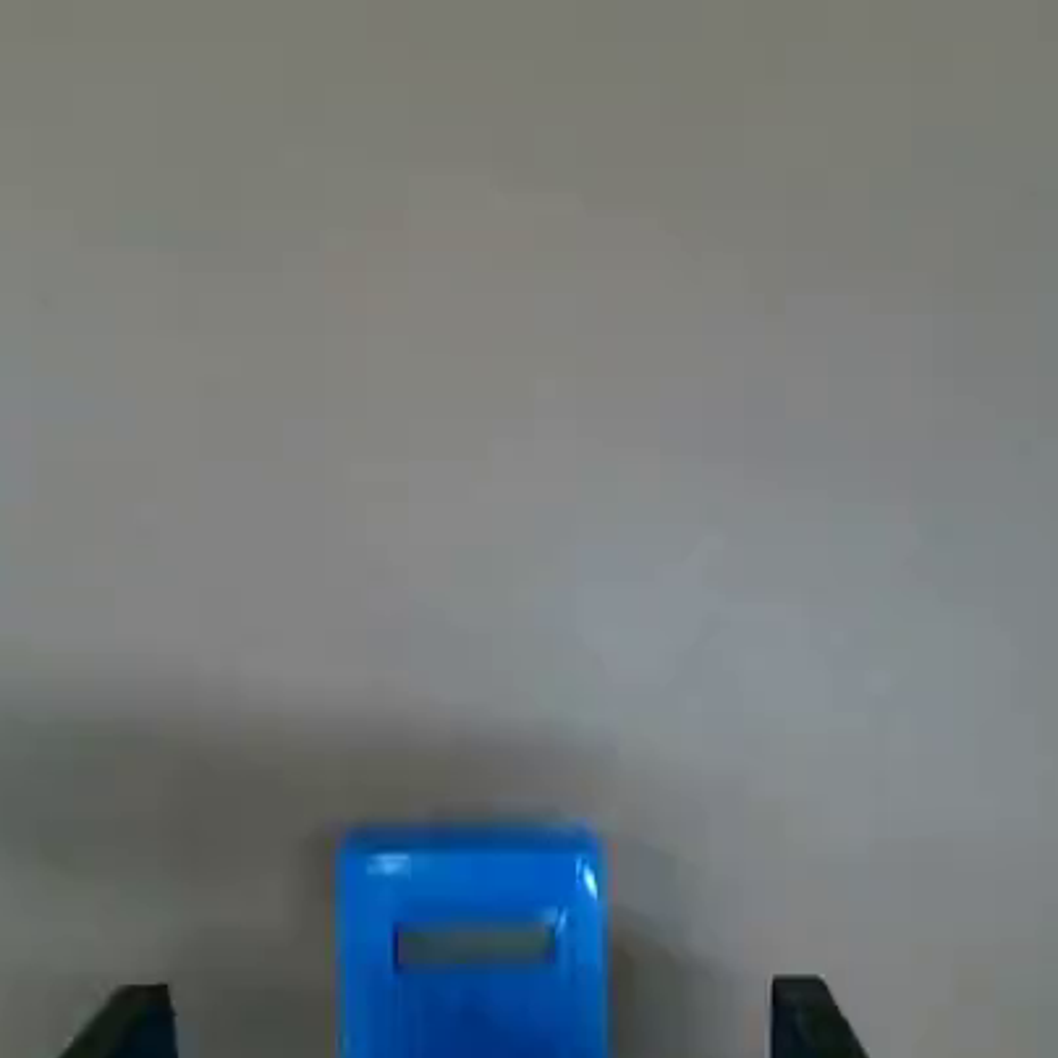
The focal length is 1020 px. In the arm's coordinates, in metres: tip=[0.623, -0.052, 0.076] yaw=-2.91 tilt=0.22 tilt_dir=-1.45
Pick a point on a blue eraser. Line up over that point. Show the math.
Blue eraser: at (472, 1035)
Where the gripper would land: (488, 943)
Gap right in the picture ≈ -0.003 m
Gap up in the picture ≈ -0.016 m
Picture right, in the arm's axes = (cos(yaw), sin(yaw)) = (cos(-2.91), sin(-2.91)) = (-0.973, -0.230)
Picture up, in the arm's axes = (-sin(yaw), cos(yaw)) = (0.230, -0.973)
Move = gap right * picture right + gap up * picture up = -0.003 * (-0.973, -0.230) + (-0.016) * (0.230, -0.973) = (-0.001, 0.016) m
New position = tip + move = (0.623, -0.052) + (-0.001, 0.016) = (0.622, -0.036) m
Length of the move = sqrt((-0.001)^2 + 0.016^2) = 0.016 m
Lined up before moving (within 0.02 m)? 0.016 < 0.02, so yes
